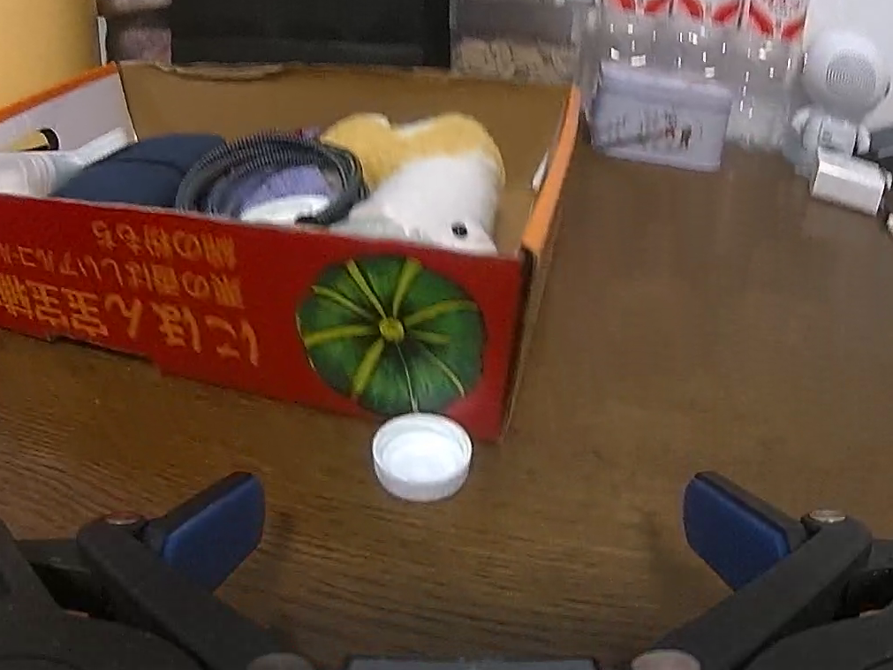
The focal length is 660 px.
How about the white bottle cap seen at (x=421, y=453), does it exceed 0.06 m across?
no
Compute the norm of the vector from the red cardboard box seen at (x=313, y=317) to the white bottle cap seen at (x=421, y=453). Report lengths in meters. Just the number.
0.052
